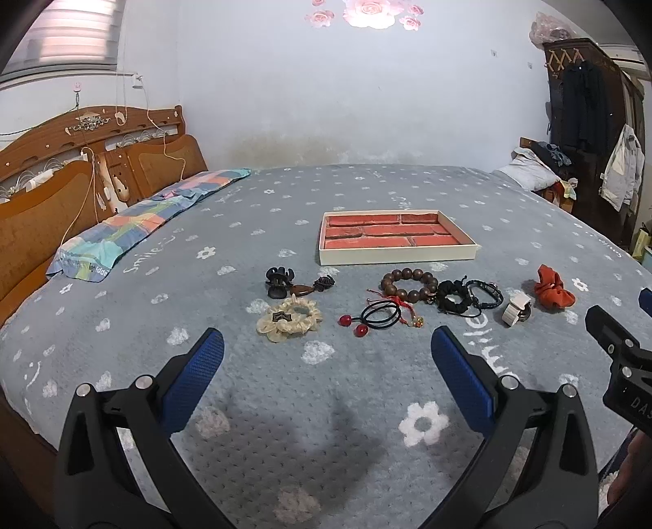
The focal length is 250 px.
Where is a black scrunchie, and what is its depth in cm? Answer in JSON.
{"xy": [447, 305], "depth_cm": 33.1}
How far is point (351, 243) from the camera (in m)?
0.568
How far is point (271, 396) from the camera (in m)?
0.237
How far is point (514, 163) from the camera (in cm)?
147.5
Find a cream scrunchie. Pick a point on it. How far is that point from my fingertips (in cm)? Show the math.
Where the fingertips would meet: at (325, 325), depth ~ 13.1 cm
Cream scrunchie: at (306, 318), depth ~ 31.4 cm
Ahead = object depth - fingertip depth = 31.4 - 13.1 = 18.3 cm
Right of the fingertips ~ -2.4 cm
Down from the fingertips ~ 4.0 cm
Total distance = sqrt(ahead**2 + right**2 + down**2) = sqrt(18.3**2 + (-2.4)**2 + 4.0**2) = 18.9 cm
